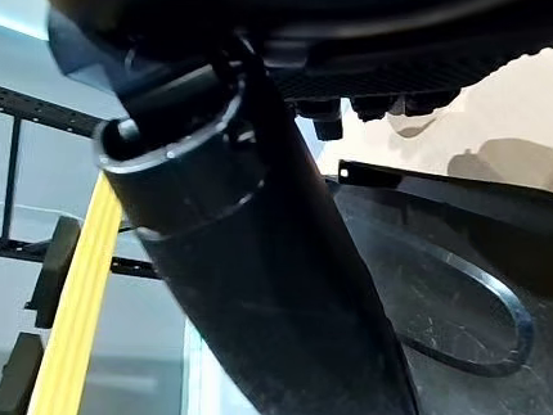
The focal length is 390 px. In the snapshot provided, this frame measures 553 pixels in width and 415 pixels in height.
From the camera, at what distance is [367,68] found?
0.06 m

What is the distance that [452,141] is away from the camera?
8.91 inches

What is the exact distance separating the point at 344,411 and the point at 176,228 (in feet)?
0.16

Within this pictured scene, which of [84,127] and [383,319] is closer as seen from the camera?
[383,319]

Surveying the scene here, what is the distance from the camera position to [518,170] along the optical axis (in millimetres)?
184

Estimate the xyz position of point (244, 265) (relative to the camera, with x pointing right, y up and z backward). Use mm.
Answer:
(-5, -9, -62)

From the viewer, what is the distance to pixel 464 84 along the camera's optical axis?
0.220 feet

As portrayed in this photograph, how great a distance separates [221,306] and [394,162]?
0.23 metres

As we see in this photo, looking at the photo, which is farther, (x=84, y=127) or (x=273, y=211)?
(x=84, y=127)

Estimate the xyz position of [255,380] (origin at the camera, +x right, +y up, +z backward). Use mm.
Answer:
(-4, -32, -74)

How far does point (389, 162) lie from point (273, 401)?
0.22 meters

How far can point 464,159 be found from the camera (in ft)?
0.70

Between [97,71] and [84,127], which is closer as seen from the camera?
[97,71]

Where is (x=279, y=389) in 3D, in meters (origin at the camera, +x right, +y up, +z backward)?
(0.001, -0.034, -0.075)

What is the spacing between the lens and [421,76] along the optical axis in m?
0.06

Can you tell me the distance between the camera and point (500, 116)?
7.80 inches

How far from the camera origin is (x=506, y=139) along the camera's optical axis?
0.19m

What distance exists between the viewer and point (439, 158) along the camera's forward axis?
0.23 meters

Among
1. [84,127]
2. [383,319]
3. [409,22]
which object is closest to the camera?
[409,22]

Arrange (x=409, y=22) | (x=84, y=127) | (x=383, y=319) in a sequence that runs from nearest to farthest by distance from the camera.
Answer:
(x=409, y=22), (x=383, y=319), (x=84, y=127)

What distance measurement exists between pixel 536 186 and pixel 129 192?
0.612 feet
